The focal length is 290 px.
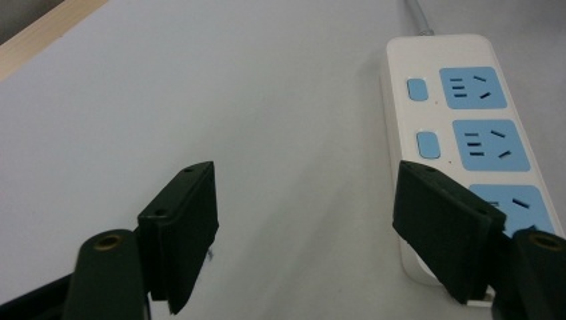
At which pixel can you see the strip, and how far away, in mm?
(466, 134), 170 mm

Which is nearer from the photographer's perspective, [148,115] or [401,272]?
[401,272]

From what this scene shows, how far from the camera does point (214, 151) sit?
21.9 cm

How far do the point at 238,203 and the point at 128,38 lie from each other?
22.2 centimetres

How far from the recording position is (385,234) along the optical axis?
0.585ft

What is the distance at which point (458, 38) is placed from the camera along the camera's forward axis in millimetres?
205

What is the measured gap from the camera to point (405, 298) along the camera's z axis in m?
0.161

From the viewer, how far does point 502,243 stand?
6.7 cm

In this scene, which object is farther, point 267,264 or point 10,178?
point 10,178

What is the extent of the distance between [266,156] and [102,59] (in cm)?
20.5

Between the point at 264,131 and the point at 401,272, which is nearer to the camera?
the point at 401,272

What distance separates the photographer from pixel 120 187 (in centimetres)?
21.4

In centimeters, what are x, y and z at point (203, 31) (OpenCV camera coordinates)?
(-7.9, -12.7, 28.5)

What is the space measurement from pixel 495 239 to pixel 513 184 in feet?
0.373

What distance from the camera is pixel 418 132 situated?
6.92 inches

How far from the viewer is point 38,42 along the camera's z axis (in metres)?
0.342

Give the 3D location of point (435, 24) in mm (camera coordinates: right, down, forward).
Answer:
(135, -120, 254)

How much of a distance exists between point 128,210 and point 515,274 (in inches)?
8.46
